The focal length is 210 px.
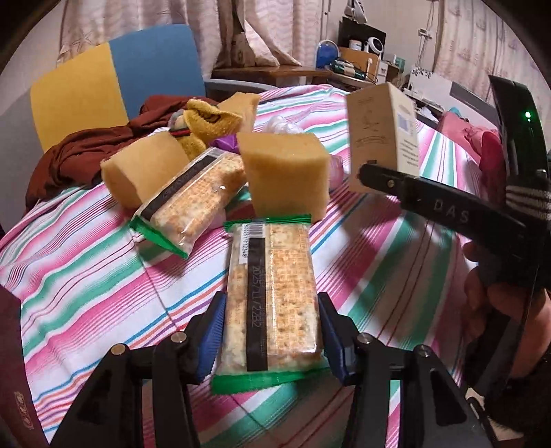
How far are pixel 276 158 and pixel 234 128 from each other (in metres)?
0.097

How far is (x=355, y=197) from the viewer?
18.8 centimetres

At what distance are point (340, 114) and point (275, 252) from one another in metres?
0.388

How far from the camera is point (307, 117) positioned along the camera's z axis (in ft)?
1.064

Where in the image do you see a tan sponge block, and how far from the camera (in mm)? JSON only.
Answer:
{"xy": [286, 176], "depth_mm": 123}

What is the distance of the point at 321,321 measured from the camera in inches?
3.81

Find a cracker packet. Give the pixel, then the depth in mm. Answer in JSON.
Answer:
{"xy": [272, 293], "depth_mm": 109}

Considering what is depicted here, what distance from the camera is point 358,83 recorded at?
119.0 centimetres

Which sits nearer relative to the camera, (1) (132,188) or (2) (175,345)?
(2) (175,345)

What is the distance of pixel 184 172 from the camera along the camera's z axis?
0.488 ft

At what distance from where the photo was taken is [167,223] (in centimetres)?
12.1

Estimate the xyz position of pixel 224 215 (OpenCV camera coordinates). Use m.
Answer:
(-0.035, -0.019, 0.159)

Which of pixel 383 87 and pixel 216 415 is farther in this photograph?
pixel 383 87

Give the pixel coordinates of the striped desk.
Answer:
(86, 262)

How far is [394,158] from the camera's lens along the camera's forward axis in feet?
0.423

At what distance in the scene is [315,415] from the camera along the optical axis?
0.263 ft

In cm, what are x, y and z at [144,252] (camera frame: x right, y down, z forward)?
(-9.8, 0.9, 14.3)

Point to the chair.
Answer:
[114, 79]

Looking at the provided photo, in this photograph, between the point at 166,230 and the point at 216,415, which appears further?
the point at 166,230

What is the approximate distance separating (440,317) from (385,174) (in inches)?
4.47

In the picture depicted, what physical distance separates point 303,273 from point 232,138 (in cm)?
14.3
